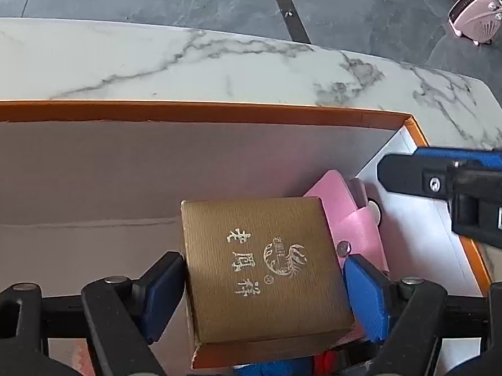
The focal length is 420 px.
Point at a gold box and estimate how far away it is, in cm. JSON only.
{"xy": [266, 270], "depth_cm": 14.2}
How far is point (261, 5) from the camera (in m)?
1.223
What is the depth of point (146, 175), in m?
0.221
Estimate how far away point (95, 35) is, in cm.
35.1
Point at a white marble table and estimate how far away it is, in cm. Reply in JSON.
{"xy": [153, 56], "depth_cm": 36.1}
